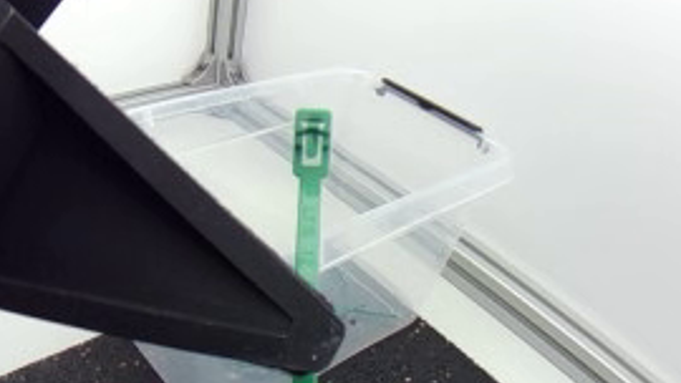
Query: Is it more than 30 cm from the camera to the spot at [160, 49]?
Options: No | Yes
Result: Yes
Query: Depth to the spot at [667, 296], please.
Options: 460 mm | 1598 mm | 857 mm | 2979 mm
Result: 460 mm
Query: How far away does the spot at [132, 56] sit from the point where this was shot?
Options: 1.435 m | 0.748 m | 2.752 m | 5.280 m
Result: 0.748 m
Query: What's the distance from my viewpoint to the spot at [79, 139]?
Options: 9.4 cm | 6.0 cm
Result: 9.4 cm
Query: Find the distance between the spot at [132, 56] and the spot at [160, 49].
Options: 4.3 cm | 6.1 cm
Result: 4.3 cm
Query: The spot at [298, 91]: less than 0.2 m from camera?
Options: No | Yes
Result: No
